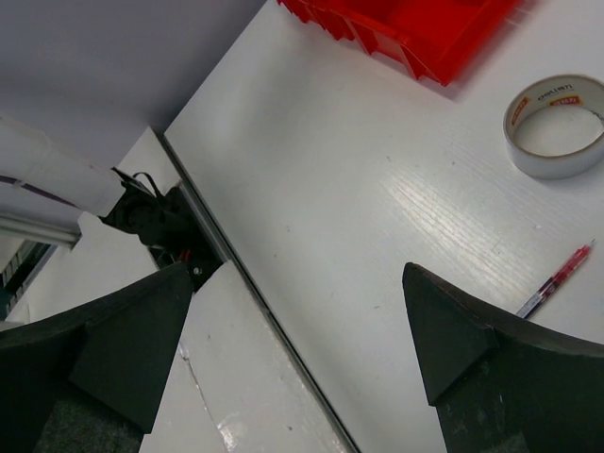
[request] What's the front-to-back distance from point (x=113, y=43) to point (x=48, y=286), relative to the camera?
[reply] Depth difference is 17.7 cm.
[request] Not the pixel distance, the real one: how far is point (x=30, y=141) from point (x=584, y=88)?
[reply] Just about 54.8 cm.
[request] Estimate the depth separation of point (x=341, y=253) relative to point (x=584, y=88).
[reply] 12.1 cm, approximately.
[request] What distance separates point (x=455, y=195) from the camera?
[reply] Looks like 39.6 cm.
